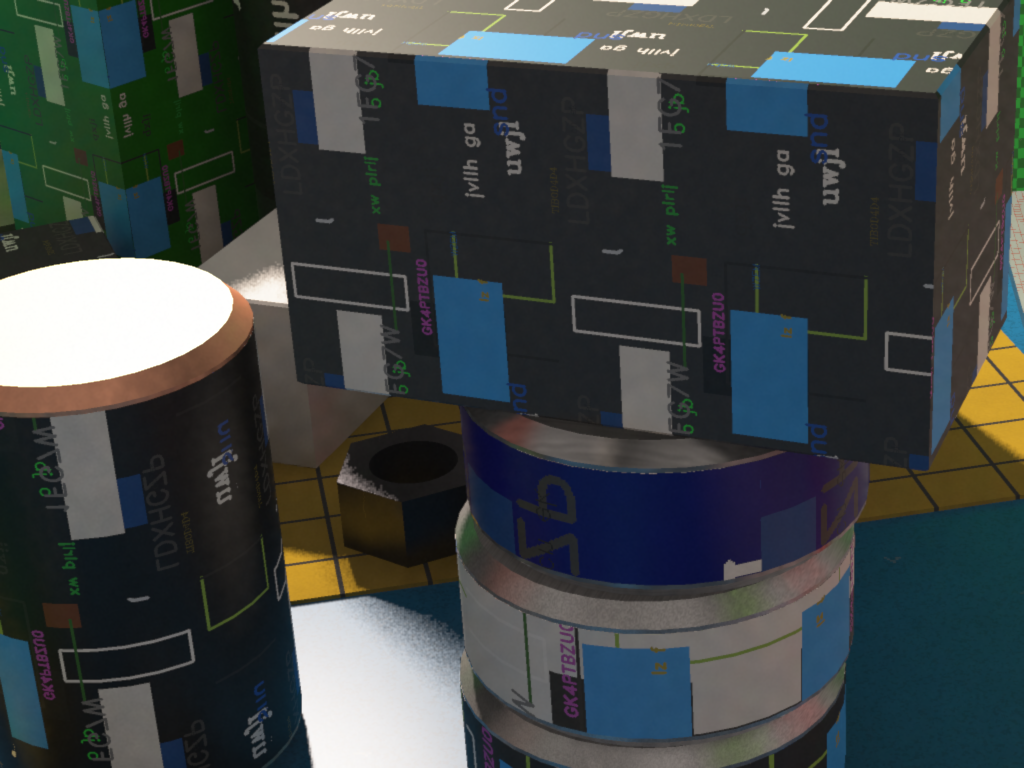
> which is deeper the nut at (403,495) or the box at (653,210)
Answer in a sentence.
For the nut at (403,495) versus the box at (653,210), the deeper object is the nut.
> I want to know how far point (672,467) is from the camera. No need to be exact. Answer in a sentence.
Point (672,467) has a depth from the camera of 409 millimeters.
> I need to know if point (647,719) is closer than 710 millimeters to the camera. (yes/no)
Yes
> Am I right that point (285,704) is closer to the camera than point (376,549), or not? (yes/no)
Yes
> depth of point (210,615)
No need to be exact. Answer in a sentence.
Measured from the camera, point (210,615) is 468 millimeters away.
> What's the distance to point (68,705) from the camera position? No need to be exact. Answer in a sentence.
The camera sees point (68,705) at a depth of 468 millimeters.
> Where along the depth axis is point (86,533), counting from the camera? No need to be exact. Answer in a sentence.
The estimated depth of point (86,533) from the camera is 448 millimeters.
